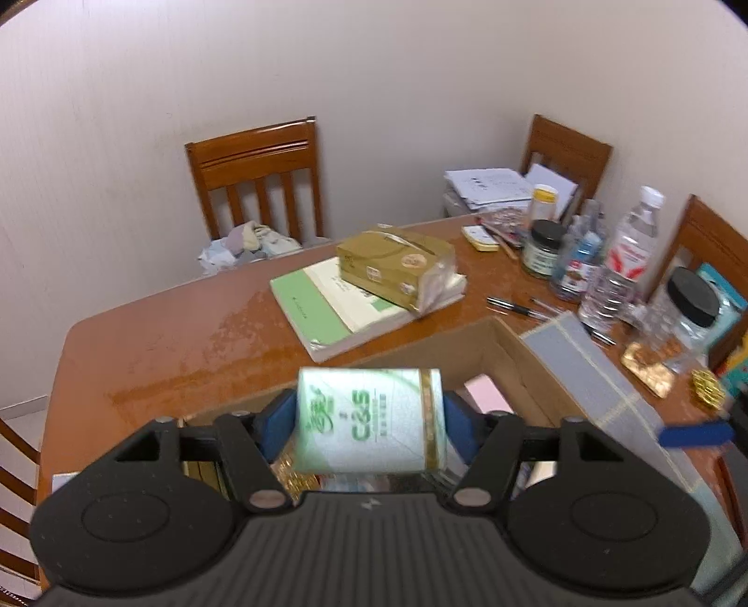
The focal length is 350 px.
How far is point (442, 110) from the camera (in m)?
1.055
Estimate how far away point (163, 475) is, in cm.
6.0
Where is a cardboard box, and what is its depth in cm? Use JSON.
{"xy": [538, 374], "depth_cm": 27.0}
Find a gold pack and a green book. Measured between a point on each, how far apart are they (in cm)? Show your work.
Gold pack: pixel (398, 266), depth ≈ 41.0 cm
Green book: pixel (337, 308), depth ≈ 44.7 cm
Difference across the image ≈ 9.0 cm
Depth difference = 44.7 - 41.0 = 3.7 cm
Straight-line distance = √(difference across the image² + depth difference²) = √(9.0² + 3.7²) = 9.7 cm
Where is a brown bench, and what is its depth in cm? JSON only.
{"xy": [187, 336], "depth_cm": 44.3}
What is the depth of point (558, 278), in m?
0.482
